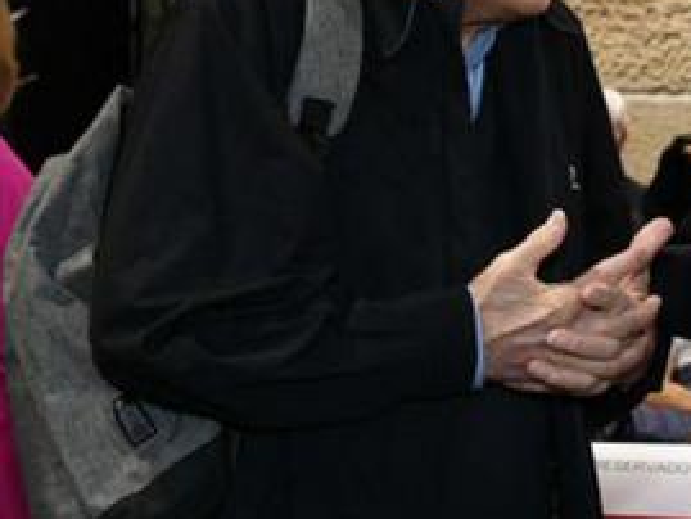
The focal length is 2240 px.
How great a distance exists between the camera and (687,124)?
6.58m

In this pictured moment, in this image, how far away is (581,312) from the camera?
1.84 meters

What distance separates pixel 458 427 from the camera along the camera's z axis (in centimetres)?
190

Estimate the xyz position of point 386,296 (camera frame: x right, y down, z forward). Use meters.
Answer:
(0.03, 0.03, 1.87)

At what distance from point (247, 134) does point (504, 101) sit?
32cm

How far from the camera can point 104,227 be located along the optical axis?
183 centimetres

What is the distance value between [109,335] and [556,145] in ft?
1.54

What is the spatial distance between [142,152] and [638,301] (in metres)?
0.43

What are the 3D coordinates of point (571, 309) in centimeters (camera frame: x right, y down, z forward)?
(18, 4, 183)

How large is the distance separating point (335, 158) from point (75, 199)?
22cm

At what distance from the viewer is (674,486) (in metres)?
3.24

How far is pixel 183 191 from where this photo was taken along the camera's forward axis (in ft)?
5.80

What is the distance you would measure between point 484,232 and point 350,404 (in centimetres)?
23

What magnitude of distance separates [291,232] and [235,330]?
9 centimetres

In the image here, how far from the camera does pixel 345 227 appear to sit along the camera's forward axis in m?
1.87

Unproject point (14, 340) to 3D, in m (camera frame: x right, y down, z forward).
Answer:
(-0.27, 0.07, 1.92)

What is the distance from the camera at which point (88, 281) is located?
1.89 m

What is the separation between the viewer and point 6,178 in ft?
10.0
